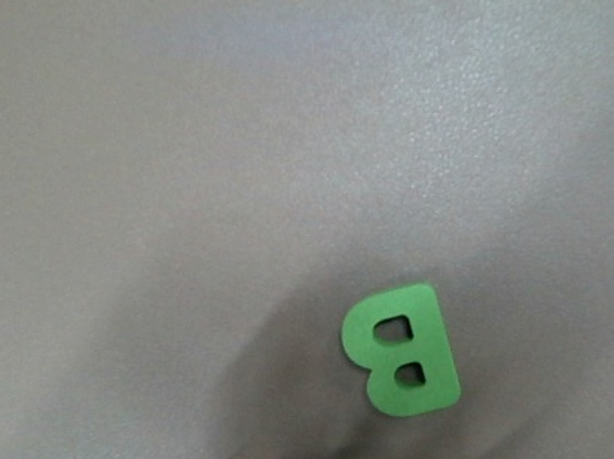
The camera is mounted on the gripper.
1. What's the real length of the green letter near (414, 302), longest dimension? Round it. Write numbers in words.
Three centimetres.
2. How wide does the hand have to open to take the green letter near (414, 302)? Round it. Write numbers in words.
Two centimetres.
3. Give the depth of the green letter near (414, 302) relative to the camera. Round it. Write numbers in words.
Fourteen centimetres.
